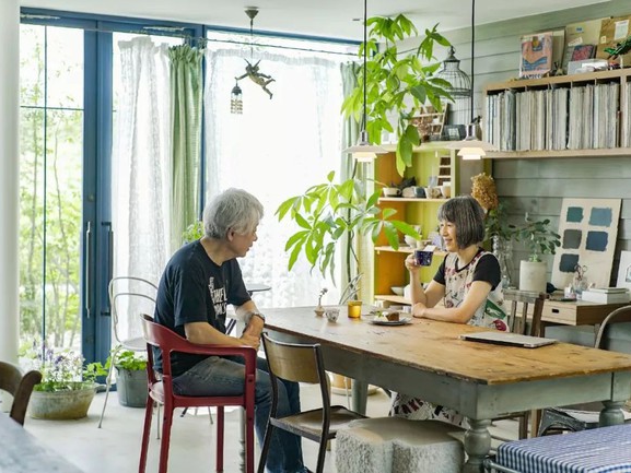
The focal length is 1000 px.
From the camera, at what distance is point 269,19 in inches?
271

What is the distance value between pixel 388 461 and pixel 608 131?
2.80 m

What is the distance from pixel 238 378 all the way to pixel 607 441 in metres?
1.50

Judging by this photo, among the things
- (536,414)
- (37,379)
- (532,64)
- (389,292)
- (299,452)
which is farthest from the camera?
(389,292)

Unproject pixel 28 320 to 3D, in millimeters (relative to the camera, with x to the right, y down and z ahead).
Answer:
(-1914, 563, 6648)

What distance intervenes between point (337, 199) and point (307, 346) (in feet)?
10.8

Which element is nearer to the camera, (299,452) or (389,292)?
(299,452)

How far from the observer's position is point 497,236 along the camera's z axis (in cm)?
642

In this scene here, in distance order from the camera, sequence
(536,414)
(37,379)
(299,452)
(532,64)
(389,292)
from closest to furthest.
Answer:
(37,379), (299,452), (536,414), (532,64), (389,292)

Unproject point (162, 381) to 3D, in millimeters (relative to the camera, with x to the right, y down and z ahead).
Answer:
(-652, 619, 4245)

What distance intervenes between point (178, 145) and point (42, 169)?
0.93 m

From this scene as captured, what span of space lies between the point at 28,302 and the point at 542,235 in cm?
339

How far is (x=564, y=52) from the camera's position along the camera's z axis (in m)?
6.23

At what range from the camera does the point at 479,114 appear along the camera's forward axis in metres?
6.83

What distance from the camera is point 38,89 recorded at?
21.7 ft

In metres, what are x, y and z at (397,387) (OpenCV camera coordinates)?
(0.31, 0.58, 3.82)

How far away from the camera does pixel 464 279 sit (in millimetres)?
4765

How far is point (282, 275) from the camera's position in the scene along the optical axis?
24.6 feet

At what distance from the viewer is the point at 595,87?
568cm

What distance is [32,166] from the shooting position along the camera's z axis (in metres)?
6.61

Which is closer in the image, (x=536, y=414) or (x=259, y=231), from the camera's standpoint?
(x=536, y=414)

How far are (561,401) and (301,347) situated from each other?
97 cm

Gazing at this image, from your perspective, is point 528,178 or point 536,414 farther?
point 528,178
